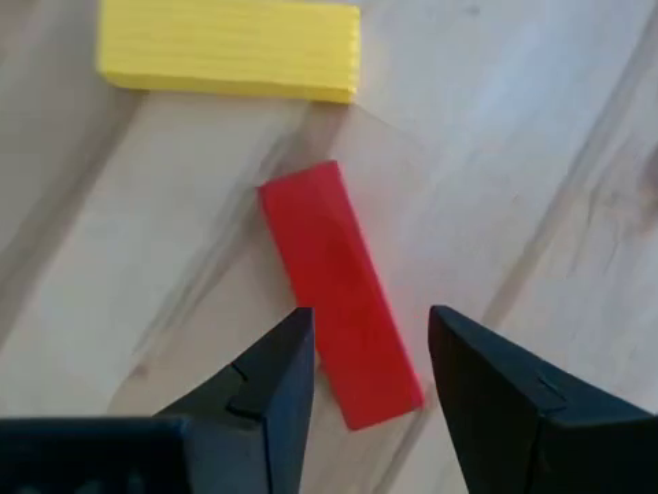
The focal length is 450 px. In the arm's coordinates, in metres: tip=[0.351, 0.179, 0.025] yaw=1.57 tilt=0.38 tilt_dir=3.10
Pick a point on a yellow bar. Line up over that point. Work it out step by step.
Yellow bar: at (226, 47)
Spot straight below the gripper: (369, 312)
Error right in the picture ≈ -0.042 m
Error up in the picture ≈ 0.076 m
Picture right, in the arm's axes = (cos(yaw), sin(yaw)) = (cos(1.57), sin(1.57)) = (0.001, 1.000)
Picture up, in the arm's axes = (-sin(yaw), cos(yaw)) = (-1.000, 0.001)
Move = error right × picture right + error up × picture up = -0.042 × (0.001, 1.000) + 0.076 × (-1.000, 0.001) = (-0.076, -0.042) m
Goal = tip + move = (0.351, 0.179) + (-0.076, -0.042) = (0.275, 0.137) m
Length of the move = √((-0.076)² + (-0.042)²) = 0.087 m
Lined up before the move (within 0.02 m)? 0.087 ≥ 0.02, so no
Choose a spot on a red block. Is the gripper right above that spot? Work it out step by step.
Red block: at (306, 203)
Spot straight below the gripper: (369, 312)
Error right in the picture ≈ -0.019 m
Error up in the picture ≈ 0.032 m
Picture right, in the arm's axes = (cos(yaw), sin(yaw)) = (cos(1.57), sin(1.57)) = (0.001, 1.000)
Picture up, in the arm's axes = (-sin(yaw), cos(yaw)) = (-1.000, 0.001)
Move = error right × picture right + error up × picture up = -0.019 × (0.001, 1.000) + 0.032 × (-1.000, 0.001) = (-0.032, -0.019) m
Goal = tip + move = (0.351, 0.179) + (-0.032, -0.019) = (0.319, 0.160) m
Length of the move = √((-0.032)² + (-0.019)²) = 0.037 m
Lined up (within 0.02 m)? 0.037 ≥ 0.02, so no
